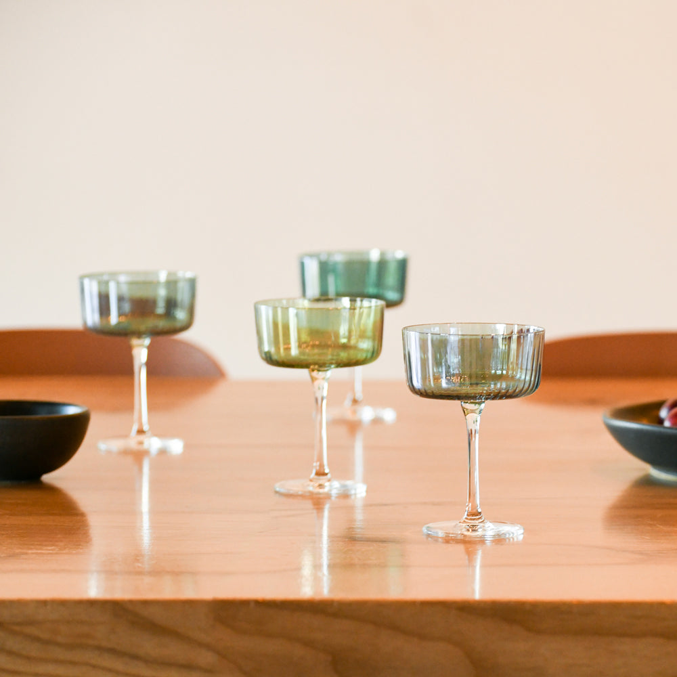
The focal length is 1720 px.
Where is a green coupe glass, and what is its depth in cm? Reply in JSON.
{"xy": [320, 354], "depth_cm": 129.7}
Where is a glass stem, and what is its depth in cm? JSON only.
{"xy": [473, 463], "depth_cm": 117.0}
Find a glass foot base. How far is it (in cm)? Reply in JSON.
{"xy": [474, 531], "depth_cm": 117.5}
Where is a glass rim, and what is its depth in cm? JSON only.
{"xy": [474, 333], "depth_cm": 119.8}
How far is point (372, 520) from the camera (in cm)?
122.5
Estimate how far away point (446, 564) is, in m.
1.106
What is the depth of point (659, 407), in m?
1.515
